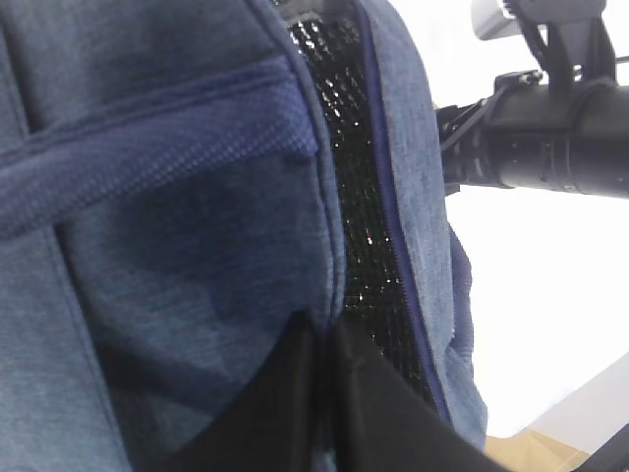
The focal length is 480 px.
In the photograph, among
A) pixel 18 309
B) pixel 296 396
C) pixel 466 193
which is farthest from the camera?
pixel 466 193

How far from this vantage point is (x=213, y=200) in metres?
0.106

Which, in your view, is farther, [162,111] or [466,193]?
[466,193]

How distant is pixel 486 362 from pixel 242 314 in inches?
16.67

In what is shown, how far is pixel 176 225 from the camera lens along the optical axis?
0.108 m

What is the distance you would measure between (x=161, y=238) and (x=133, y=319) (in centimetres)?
2.2

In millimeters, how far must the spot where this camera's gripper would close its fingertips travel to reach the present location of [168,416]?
42

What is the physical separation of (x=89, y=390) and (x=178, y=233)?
0.045m

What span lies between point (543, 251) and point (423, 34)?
26.8cm

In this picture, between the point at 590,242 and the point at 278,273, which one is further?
the point at 590,242

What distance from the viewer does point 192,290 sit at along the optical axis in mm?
113

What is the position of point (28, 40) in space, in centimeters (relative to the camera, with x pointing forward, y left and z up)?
(10.4, 6.1, 3.8)

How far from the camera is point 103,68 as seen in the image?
0.332 feet

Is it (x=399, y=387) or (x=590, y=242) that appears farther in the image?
(x=590, y=242)

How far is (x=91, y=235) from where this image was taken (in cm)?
10.9

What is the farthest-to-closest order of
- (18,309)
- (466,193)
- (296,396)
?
(466,193), (18,309), (296,396)

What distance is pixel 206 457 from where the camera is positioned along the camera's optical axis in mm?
63

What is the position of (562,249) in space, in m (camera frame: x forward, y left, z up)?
(0.545, -0.278, -0.033)

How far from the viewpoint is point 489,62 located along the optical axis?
0.471m

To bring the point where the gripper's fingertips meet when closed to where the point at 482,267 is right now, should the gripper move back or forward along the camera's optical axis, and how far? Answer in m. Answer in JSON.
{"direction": "forward", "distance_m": 0.353}

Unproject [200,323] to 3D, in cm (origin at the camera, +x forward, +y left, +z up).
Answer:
(11.5, 2.7, -2.4)

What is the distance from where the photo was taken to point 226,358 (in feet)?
0.380

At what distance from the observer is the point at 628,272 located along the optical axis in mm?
640

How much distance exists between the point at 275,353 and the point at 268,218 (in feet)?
0.095

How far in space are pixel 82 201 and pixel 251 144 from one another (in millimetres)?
37

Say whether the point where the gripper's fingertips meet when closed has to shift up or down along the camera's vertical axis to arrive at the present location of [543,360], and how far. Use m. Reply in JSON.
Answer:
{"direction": "down", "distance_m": 0.115}

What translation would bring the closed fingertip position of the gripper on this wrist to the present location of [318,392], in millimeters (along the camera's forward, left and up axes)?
(-15, 2, -2)
